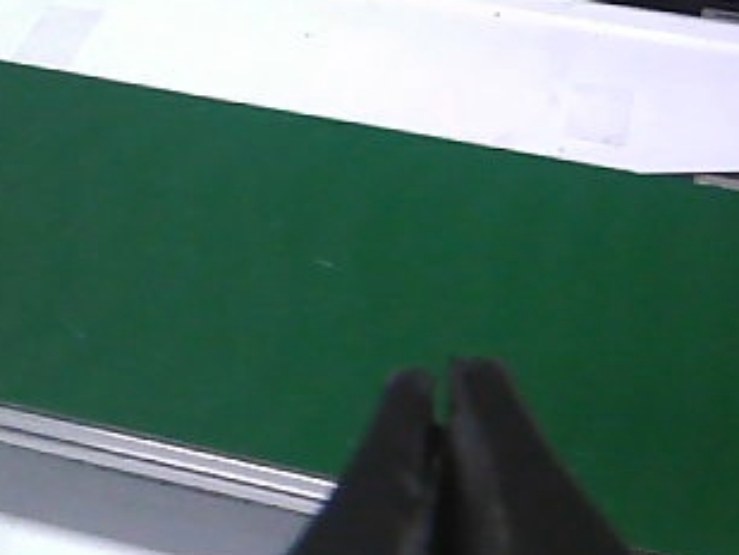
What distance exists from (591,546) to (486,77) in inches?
19.86

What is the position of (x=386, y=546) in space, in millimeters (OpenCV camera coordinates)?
(1, 18, 83)

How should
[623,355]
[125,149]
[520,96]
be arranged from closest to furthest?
1. [623,355]
2. [125,149]
3. [520,96]

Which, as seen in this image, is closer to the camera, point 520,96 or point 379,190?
point 379,190

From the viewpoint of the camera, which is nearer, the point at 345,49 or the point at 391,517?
the point at 391,517

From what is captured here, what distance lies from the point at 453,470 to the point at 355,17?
1.744 feet

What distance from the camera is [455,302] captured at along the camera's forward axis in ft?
1.294

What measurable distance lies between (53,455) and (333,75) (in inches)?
10.14

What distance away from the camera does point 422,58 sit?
582 mm

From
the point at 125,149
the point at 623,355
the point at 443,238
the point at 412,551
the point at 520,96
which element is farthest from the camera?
the point at 520,96

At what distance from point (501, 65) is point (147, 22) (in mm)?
185

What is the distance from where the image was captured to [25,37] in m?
0.601

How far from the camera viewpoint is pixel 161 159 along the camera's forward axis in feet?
1.448

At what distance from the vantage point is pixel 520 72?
57.3cm

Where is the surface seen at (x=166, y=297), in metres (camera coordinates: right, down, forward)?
(-0.067, 0.006, 0.401)

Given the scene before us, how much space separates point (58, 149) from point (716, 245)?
24.3 centimetres

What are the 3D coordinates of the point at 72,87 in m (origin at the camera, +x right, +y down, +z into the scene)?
(-0.117, -0.075, 0.469)

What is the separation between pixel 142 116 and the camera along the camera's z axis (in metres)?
0.456

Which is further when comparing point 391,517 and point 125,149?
point 125,149

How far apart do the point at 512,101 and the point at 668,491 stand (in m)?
0.258

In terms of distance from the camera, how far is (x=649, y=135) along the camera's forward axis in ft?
1.776

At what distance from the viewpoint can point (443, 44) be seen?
59.0 cm

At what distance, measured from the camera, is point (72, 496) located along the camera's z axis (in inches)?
17.15
